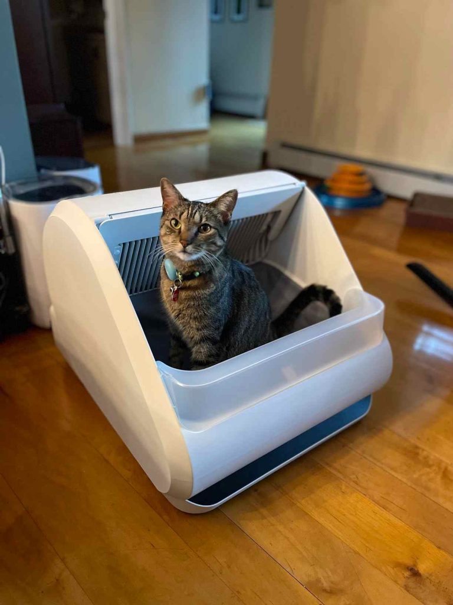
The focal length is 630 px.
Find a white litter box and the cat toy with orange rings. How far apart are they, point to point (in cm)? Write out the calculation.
White litter box: at (235, 391), depth ≈ 91.0 cm
Cat toy with orange rings: at (349, 189), depth ≈ 219.6 cm
Difference across the image ≈ 67.1 cm
Depth difference = 219.6 - 91.0 = 128.6 cm
Total distance = sqrt(difference across the image^2 + depth difference^2) = sqrt(67.1^2 + 128.6^2) = 145.1 cm
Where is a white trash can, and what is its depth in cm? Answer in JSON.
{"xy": [32, 226], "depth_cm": 123.7}
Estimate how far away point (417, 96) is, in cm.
212.0
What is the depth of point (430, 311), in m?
1.468
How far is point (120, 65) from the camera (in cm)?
289.4
